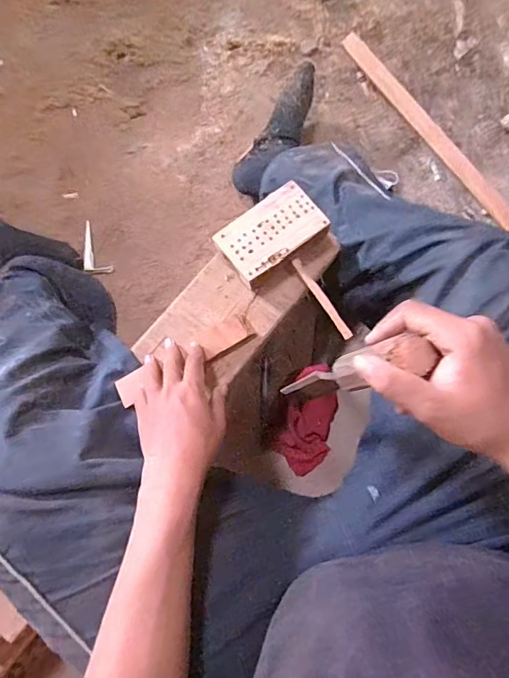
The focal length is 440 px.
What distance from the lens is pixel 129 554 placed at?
37.5 centimetres

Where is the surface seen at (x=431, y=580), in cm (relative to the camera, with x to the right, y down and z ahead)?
(12.6, 17.2, 31.5)

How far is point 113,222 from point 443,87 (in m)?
0.722

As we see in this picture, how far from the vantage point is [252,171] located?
0.783m

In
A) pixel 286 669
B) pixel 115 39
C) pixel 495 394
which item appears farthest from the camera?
pixel 115 39

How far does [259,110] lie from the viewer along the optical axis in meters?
0.868

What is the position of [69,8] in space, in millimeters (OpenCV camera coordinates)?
(-410, -733, 984)

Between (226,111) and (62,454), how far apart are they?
73.7 centimetres

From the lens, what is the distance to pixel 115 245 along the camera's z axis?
834 millimetres

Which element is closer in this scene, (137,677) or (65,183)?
(137,677)

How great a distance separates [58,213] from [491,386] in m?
0.806

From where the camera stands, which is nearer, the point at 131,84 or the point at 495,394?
the point at 495,394

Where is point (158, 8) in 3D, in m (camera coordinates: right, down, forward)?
(-0.206, -0.708, 0.952)

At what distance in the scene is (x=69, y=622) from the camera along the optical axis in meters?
0.384

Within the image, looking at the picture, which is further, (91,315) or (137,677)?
(91,315)

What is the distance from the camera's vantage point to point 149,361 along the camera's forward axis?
0.524 m

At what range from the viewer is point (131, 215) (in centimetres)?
85.0

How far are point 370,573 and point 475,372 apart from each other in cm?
18.1

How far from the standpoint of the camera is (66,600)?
1.272 ft

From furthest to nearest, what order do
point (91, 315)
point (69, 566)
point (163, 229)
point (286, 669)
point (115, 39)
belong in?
point (115, 39)
point (163, 229)
point (91, 315)
point (69, 566)
point (286, 669)

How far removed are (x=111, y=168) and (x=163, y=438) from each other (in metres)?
0.651

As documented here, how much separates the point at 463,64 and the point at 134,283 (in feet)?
2.659

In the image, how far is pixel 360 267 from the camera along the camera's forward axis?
642 millimetres
